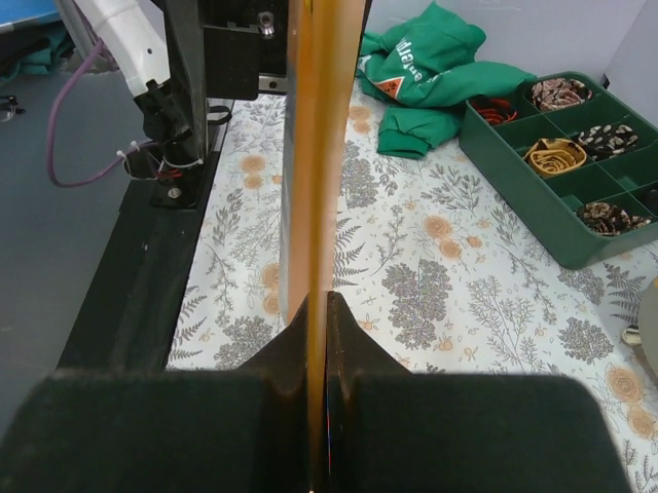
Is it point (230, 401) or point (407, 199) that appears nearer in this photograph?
point (230, 401)

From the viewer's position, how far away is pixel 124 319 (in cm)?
48.6

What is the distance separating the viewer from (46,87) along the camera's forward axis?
76.0 centimetres

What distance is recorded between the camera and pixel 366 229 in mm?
573

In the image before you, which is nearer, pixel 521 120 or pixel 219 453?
pixel 219 453

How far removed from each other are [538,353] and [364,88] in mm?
541

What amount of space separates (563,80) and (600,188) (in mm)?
217

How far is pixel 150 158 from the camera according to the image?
626 millimetres

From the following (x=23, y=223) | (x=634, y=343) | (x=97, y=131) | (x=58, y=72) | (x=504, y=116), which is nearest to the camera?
(x=634, y=343)

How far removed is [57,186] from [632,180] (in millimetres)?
881

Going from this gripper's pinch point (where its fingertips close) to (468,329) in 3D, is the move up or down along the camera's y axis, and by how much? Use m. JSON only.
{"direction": "down", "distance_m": 0.076}

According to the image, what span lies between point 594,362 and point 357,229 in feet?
1.089

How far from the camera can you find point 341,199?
604 millimetres

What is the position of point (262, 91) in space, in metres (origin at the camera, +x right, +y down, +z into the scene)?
(-0.051, -0.121, 0.306)

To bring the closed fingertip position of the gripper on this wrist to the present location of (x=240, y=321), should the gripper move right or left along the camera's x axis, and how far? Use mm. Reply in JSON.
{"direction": "left", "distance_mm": 107}

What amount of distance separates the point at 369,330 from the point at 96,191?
0.459m

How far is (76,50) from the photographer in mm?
815

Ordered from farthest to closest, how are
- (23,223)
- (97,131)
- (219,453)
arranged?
(97,131) > (23,223) > (219,453)

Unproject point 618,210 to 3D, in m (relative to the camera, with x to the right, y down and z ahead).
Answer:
(0.375, -0.053, 0.518)

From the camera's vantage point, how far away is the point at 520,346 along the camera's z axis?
0.476 meters

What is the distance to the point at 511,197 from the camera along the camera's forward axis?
0.588 meters

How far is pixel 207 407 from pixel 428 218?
579 millimetres

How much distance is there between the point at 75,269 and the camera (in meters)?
0.527

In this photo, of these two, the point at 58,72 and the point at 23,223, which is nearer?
the point at 23,223

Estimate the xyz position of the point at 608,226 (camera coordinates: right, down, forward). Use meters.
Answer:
(0.361, -0.032, 0.518)

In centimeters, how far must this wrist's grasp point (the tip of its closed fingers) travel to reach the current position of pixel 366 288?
37.3

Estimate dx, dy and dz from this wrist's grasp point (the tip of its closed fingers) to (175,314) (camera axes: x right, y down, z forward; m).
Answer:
(-0.187, 0.059, 0.343)
